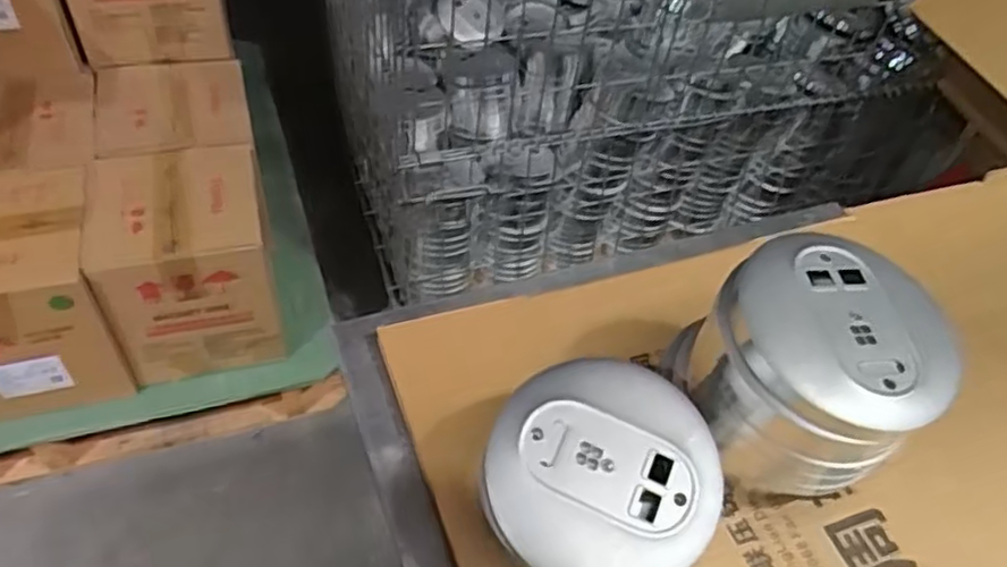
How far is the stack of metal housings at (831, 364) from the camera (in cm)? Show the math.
Edge pixels: (723, 466), (934, 299)
Actual size ≈ 17.3 cm
Apparent size = √((934 - 723)² + (466 - 299)²) = 269 px
Focal length ≈ 750 px
Depth = focal length × actual size / apparent size = 750 × 17.3 / 269 = 48.2 cm
